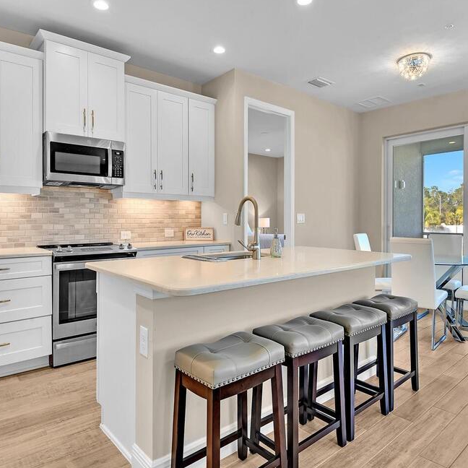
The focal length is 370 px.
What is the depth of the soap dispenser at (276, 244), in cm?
254.5
